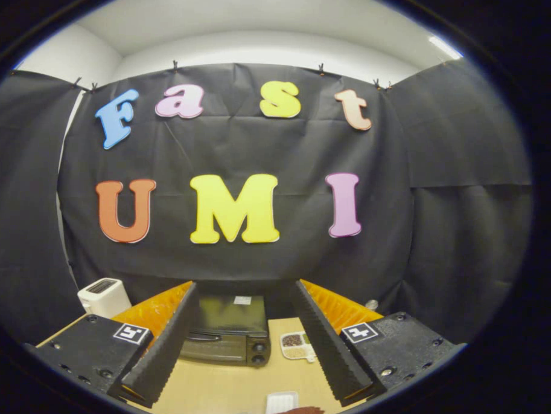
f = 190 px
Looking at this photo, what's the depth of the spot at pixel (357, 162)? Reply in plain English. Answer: The distance between the lens and the spot at pixel (357, 162) is 31.8 in.
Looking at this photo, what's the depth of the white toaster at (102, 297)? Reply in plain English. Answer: The distance between the lens and the white toaster at (102, 297) is 15.2 in.
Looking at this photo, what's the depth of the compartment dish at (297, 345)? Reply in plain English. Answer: The distance between the lens and the compartment dish at (297, 345) is 18.8 in.
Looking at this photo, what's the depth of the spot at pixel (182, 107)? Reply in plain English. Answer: The distance between the lens and the spot at pixel (182, 107) is 27.5 in.
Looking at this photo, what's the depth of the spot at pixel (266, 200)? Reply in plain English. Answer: The distance between the lens and the spot at pixel (266, 200) is 30.4 in.
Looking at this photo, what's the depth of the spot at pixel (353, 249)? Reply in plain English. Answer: The distance between the lens and the spot at pixel (353, 249) is 31.5 in.
